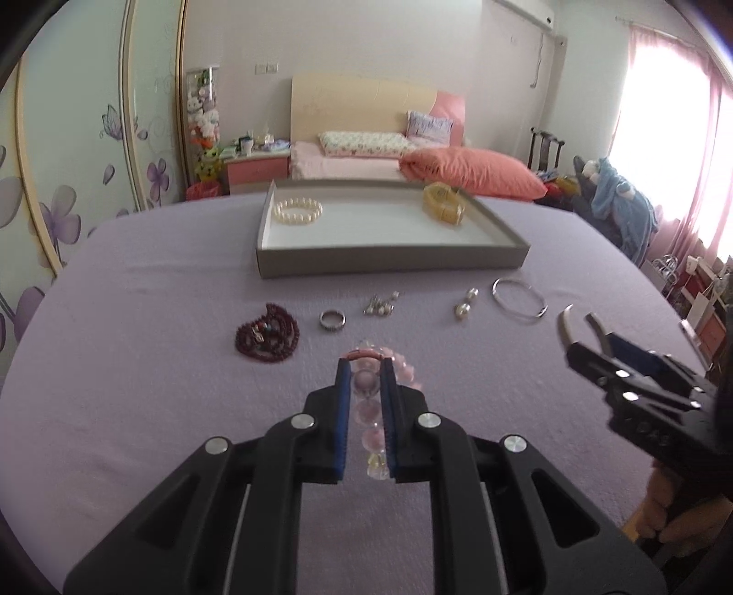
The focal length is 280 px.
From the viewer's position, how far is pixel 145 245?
30.0 cm

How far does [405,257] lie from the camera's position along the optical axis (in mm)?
286

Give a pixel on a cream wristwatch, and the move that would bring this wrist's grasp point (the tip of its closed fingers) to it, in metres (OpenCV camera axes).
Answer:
(444, 208), offset (0.118, -0.171, 0.266)

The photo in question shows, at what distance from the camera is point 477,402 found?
19.0 cm

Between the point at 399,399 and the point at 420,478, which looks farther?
the point at 399,399

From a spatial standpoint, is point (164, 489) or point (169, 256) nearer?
point (164, 489)

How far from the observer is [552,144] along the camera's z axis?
2023mm

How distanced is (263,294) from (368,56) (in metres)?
2.30

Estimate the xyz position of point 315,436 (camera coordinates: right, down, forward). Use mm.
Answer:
(-14, 38, 71)

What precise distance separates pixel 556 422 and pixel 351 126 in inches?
88.95

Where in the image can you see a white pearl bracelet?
(298,211)

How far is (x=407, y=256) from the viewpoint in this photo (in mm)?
286

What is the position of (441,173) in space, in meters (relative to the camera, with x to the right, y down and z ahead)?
(0.335, -0.555, 1.127)

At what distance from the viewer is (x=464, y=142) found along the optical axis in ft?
7.22

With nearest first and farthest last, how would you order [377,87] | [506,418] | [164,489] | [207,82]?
[164,489], [506,418], [207,82], [377,87]

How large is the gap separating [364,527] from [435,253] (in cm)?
25.7

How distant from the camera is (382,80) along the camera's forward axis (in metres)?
1.70

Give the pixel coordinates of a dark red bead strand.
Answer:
[268, 336]

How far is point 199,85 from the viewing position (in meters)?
1.25

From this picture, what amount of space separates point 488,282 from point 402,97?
7.253ft
